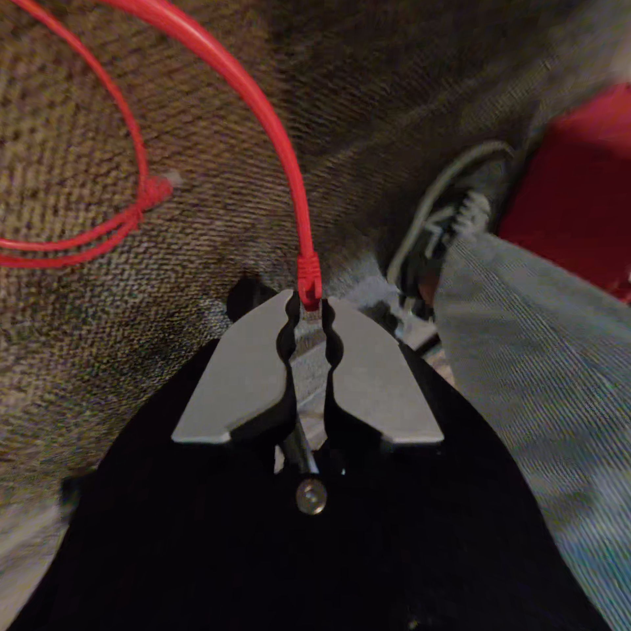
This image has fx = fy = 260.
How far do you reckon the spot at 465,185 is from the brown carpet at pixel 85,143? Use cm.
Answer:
about 48.2 cm
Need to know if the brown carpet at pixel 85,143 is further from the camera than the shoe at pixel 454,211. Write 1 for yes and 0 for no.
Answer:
0
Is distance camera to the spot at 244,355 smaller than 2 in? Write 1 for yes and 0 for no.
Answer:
0
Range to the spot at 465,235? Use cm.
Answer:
about 34.6 cm
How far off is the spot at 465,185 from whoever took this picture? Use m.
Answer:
about 0.428 m
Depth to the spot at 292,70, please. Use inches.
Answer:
about 9.7 in
